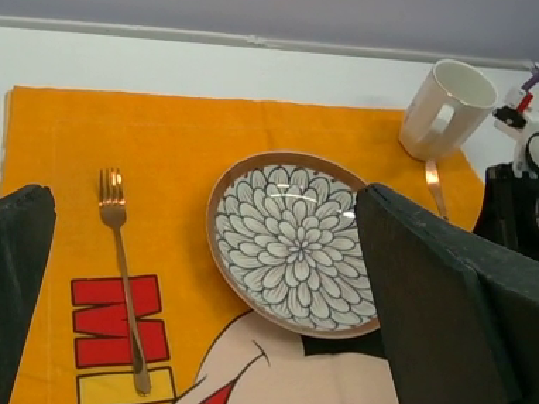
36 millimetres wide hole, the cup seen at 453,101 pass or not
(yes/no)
No.
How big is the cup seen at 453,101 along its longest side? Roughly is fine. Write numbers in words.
One hundred twenty-seven millimetres.
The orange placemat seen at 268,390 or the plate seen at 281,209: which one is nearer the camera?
The orange placemat.
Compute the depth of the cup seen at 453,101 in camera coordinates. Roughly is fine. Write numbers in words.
Six hundred six millimetres.
